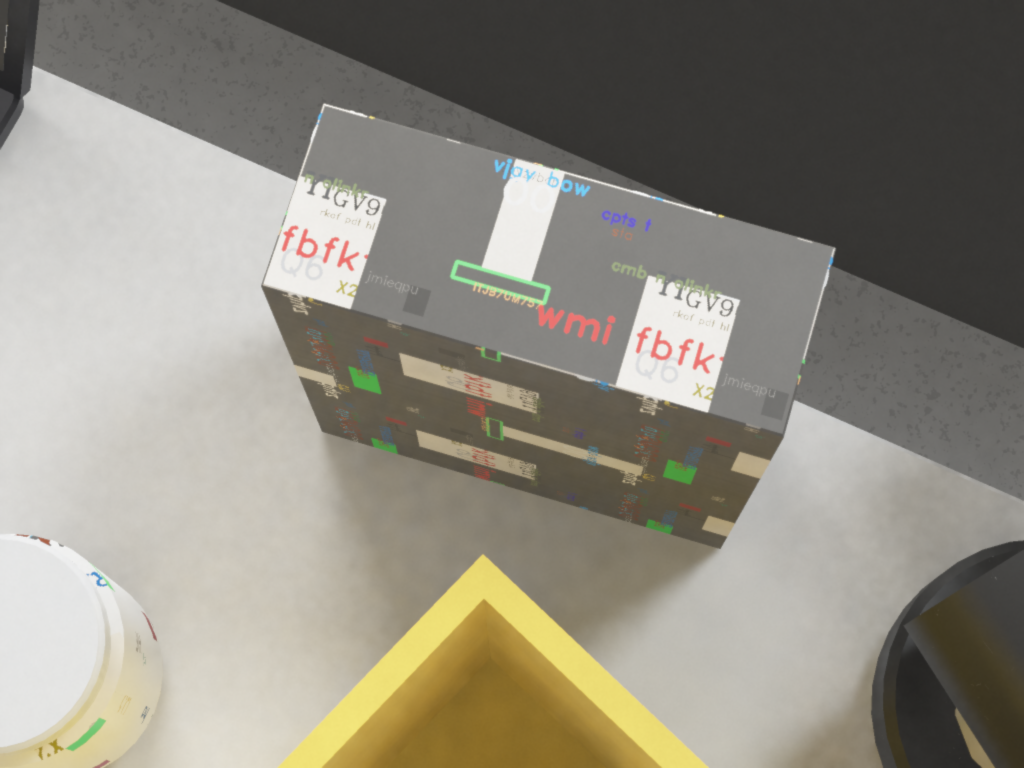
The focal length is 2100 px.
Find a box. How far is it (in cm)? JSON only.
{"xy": [541, 325], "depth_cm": 64.5}
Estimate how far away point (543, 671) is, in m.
0.703
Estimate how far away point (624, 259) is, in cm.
65.0
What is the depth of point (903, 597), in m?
0.834
